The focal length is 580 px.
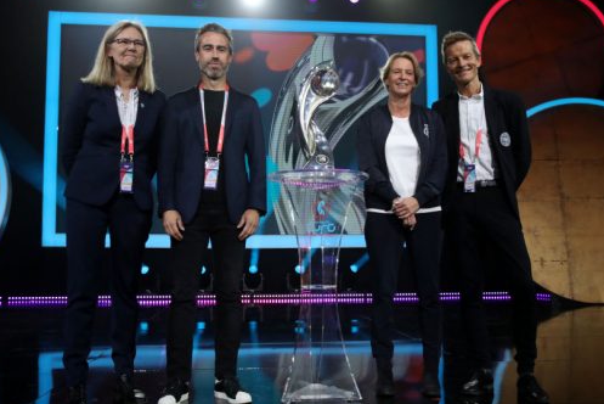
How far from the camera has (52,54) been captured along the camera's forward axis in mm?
6334

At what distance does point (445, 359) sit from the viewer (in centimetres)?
340

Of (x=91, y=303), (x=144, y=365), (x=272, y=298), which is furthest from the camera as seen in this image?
(x=272, y=298)

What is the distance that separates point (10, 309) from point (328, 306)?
4777mm

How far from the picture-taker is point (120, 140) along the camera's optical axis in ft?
7.70

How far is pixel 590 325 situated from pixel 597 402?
8.41ft

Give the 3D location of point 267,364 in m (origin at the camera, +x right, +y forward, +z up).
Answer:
(-0.19, 3.21, -0.89)

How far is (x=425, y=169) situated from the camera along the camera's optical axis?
253 centimetres

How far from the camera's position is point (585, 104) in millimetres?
6476

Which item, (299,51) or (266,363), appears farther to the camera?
(299,51)

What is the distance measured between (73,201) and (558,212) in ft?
18.4

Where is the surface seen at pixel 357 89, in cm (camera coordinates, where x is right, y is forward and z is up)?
(62, 646, 124)

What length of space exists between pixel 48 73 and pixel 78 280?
15.6 ft

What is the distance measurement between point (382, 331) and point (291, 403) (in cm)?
49

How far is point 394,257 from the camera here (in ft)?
8.26

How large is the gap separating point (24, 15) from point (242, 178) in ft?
17.2

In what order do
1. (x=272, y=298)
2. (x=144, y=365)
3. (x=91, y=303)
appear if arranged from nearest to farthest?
1. (x=91, y=303)
2. (x=144, y=365)
3. (x=272, y=298)

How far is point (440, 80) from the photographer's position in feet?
21.7

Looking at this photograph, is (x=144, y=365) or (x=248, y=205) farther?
(x=144, y=365)

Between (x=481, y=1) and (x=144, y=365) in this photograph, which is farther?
(x=481, y=1)

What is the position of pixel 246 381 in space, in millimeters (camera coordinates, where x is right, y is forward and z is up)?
(-267, 2795, -856)

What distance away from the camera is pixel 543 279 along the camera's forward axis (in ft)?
20.7

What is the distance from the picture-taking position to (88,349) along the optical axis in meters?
2.29
